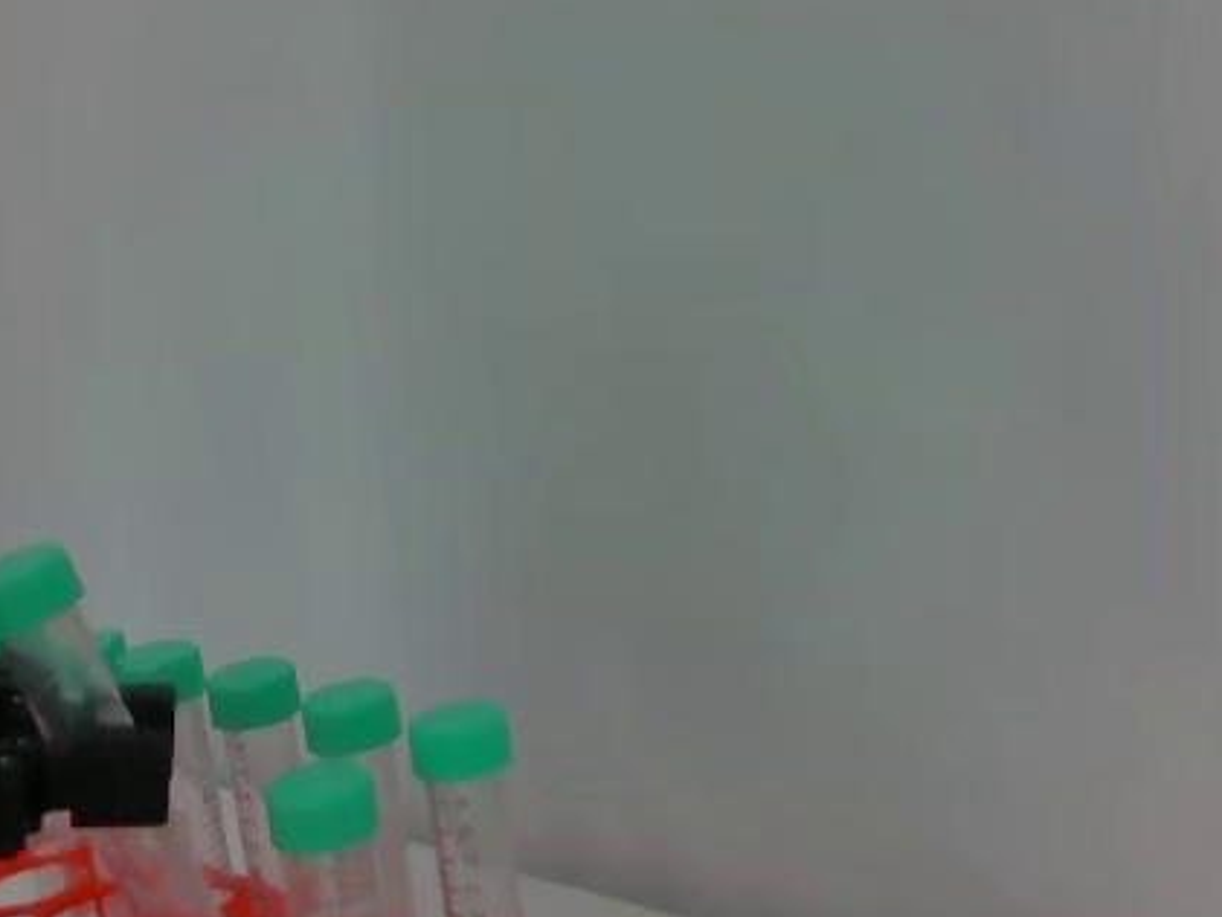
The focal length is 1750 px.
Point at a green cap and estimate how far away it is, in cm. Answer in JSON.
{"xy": [320, 808], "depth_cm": 34.0}
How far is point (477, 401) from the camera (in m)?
0.563
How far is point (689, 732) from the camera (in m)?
0.538
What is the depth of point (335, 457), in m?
0.614
